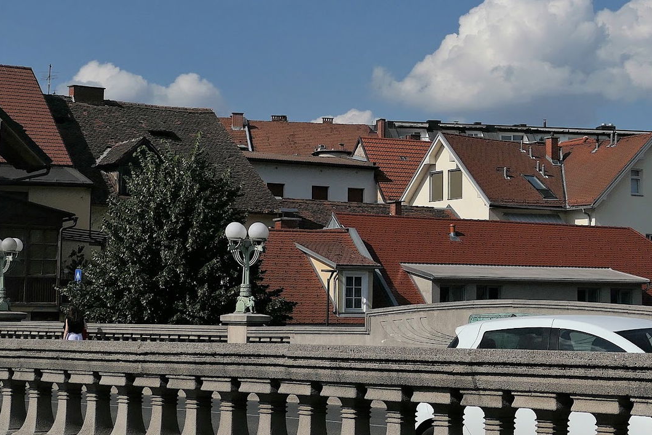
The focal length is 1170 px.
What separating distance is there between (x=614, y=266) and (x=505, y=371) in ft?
171

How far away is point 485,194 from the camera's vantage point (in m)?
68.5

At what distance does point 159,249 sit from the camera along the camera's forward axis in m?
38.2

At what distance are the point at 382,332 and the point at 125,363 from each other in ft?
77.1

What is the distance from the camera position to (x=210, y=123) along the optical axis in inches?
2466

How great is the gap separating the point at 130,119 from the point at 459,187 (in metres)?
21.8

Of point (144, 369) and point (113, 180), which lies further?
point (113, 180)

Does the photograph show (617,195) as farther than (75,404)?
Yes

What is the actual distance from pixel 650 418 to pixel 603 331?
5.52 metres

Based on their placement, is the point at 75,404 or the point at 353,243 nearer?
the point at 75,404

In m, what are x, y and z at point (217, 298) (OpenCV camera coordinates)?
(-3.47, 2.58, 37.60)

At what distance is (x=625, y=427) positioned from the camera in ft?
15.5

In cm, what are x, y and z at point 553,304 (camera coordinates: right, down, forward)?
(579, 221, 2959)

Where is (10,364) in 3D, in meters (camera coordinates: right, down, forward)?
(-2.04, 0.95, 7.66)

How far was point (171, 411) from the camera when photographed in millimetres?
6741

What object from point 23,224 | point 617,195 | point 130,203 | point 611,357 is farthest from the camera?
point 617,195

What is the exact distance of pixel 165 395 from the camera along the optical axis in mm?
6665

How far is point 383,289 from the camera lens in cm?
4819

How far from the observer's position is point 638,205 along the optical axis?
2835 inches

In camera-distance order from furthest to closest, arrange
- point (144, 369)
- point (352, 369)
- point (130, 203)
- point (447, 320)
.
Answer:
point (130, 203) > point (447, 320) > point (144, 369) > point (352, 369)

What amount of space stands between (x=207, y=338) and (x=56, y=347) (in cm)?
1844

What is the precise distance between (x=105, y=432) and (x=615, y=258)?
51299 mm

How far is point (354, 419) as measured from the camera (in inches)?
224
